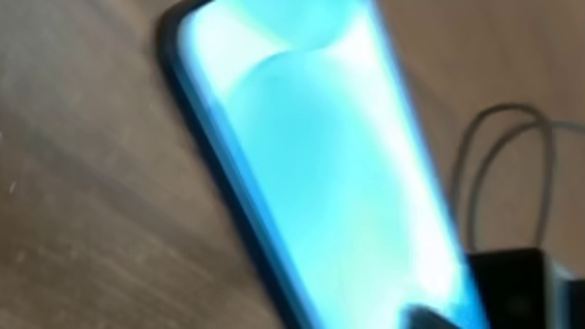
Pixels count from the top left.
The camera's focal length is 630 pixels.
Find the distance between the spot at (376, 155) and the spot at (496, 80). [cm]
43.3
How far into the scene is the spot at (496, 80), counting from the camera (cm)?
55.6
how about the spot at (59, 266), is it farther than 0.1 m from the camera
yes
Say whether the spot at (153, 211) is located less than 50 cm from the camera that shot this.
yes
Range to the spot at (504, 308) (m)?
0.238
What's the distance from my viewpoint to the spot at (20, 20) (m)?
0.240
